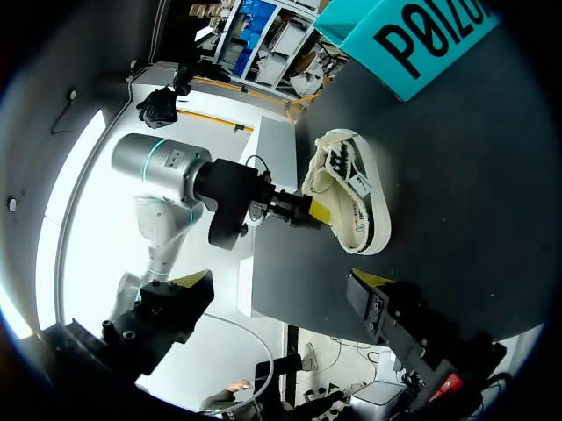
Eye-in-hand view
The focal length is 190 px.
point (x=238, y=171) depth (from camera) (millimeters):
232
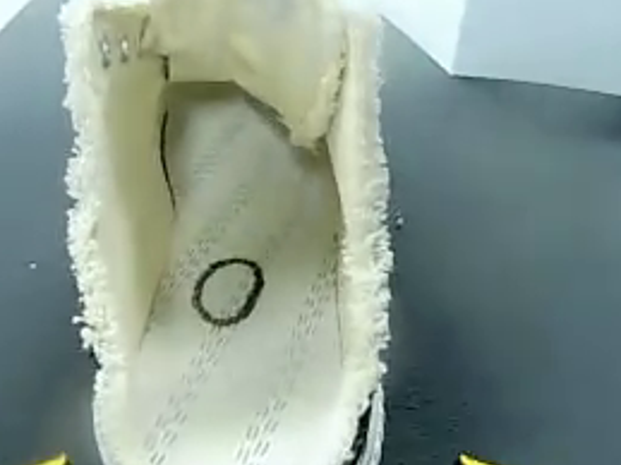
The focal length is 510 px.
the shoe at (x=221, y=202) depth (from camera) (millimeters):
206
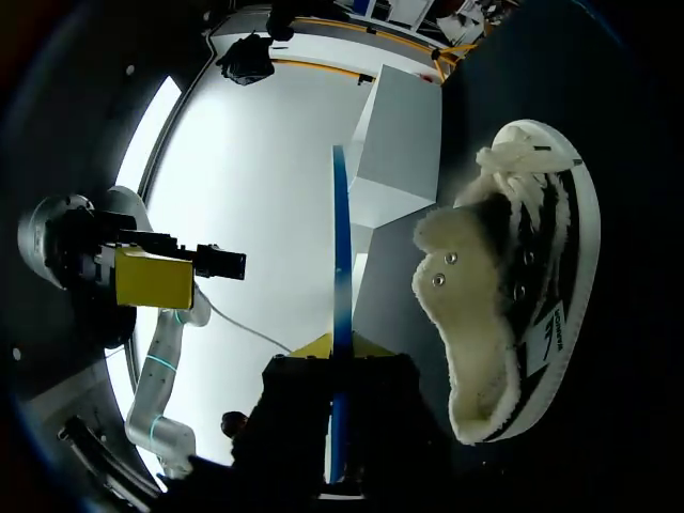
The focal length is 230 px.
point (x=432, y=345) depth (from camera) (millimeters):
266
